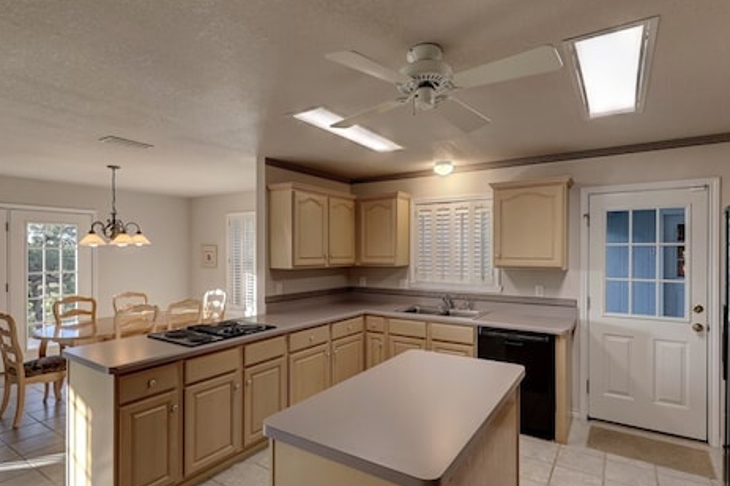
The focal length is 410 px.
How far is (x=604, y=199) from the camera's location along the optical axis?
11.9 feet

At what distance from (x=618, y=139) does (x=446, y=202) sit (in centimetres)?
164

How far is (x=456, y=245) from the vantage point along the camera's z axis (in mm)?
4390

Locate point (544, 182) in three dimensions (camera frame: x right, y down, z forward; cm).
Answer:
(156, -52, 361)

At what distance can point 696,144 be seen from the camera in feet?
10.8

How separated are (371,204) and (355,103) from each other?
2.15m

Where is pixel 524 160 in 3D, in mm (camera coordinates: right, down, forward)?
(1533, -796, 4019)

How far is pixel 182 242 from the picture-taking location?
6968 mm

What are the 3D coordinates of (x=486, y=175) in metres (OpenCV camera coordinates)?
(1.23, -0.68, 4.24)

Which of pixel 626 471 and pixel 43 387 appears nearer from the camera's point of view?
pixel 626 471

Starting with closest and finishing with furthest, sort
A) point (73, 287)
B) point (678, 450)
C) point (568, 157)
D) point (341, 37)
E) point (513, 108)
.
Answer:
point (341, 37), point (513, 108), point (678, 450), point (568, 157), point (73, 287)

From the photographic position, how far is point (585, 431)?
345cm

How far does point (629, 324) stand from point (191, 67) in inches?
148

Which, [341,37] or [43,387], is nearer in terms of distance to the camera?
[341,37]

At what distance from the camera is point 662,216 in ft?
11.2

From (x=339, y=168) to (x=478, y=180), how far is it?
146cm

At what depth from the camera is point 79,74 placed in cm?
209

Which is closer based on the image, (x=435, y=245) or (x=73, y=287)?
(x=435, y=245)

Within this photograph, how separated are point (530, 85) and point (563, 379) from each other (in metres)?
2.23

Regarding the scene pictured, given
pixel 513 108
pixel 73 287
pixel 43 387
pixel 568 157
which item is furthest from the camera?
pixel 73 287

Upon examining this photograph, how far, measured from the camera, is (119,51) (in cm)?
184

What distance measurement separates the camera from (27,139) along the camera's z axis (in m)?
3.30

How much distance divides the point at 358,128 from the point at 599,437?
3.12 meters
